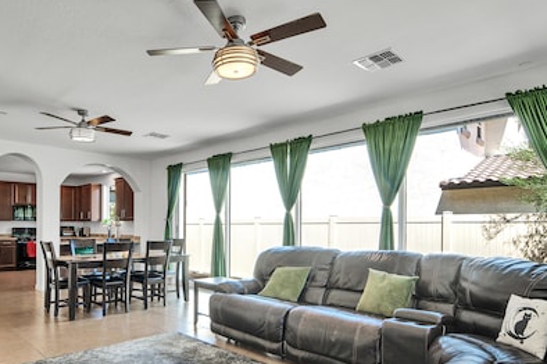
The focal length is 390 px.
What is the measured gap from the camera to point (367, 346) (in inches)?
120

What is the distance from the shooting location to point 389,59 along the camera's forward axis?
155 inches

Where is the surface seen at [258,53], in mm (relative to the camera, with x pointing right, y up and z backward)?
(-131, 939, -3065)

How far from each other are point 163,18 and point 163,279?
4.13 m

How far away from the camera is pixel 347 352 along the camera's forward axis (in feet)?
10.3

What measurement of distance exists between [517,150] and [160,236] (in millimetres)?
6438

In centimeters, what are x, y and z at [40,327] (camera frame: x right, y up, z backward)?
(-284, -177, -432)

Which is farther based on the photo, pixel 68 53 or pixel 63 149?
pixel 63 149

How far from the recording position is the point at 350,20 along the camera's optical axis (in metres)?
3.20

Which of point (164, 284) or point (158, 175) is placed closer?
point (164, 284)

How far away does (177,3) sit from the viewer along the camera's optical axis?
110 inches

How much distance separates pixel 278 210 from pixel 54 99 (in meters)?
3.65

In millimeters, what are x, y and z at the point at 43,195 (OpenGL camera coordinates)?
(-4316, -243, -6885)

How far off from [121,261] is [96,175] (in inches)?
282

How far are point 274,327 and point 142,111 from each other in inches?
132

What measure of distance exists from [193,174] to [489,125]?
525 centimetres

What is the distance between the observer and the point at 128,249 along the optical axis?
5.33m

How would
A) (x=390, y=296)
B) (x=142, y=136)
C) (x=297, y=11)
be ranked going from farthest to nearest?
(x=142, y=136), (x=390, y=296), (x=297, y=11)

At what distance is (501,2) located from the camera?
121 inches

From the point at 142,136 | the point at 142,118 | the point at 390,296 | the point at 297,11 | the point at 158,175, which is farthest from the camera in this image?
the point at 158,175

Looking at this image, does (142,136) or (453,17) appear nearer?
(453,17)

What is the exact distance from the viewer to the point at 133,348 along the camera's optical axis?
372 cm

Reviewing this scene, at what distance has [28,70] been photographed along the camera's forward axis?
3742mm
